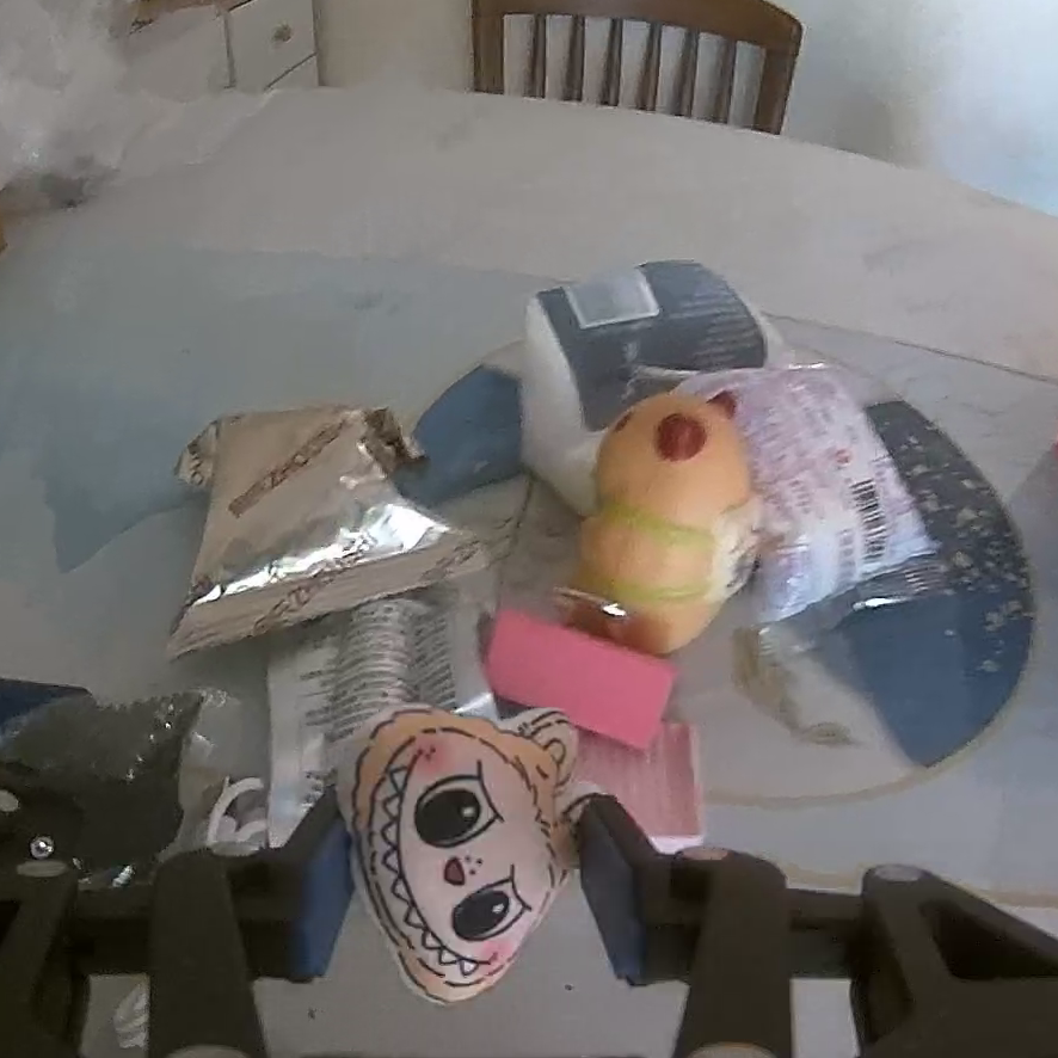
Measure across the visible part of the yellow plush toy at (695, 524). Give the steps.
True size ≈ 4.3 cm
Opposite edges: (599, 508), (754, 534)
Size in the image = √((754 − 599)² + (534 − 508)²) = 157 px
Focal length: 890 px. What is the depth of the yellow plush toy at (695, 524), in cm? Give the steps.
Depth = focal length × true size / size in the image = 890 × 4.3 / 157 = 24.4 cm
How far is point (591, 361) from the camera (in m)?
0.277
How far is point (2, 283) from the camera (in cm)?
43.6
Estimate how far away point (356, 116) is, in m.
0.585
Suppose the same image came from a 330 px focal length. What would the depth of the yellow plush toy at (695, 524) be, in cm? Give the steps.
Depth = focal length × true size / size in the image = 330 × 4.3 / 157 = 9.0 cm
